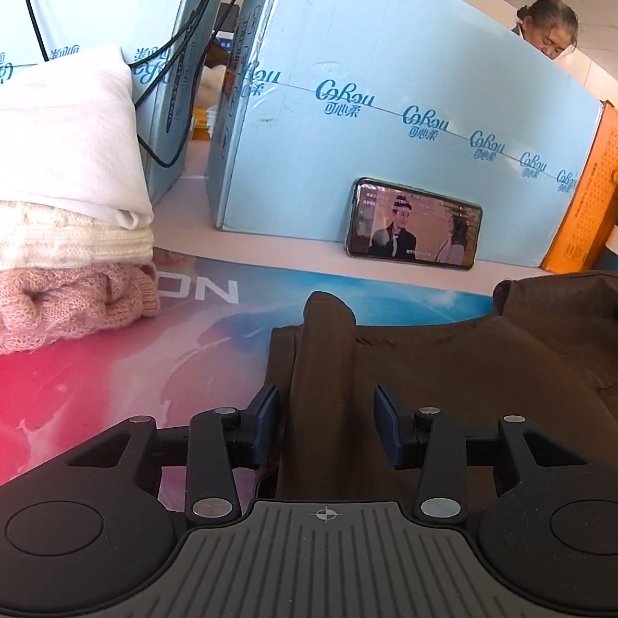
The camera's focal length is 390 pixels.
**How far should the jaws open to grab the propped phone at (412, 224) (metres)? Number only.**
0.072

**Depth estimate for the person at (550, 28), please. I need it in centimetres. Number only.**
85.1

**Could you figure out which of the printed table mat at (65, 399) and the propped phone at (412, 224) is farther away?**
propped phone

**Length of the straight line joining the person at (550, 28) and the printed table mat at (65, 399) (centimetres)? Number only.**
140.7

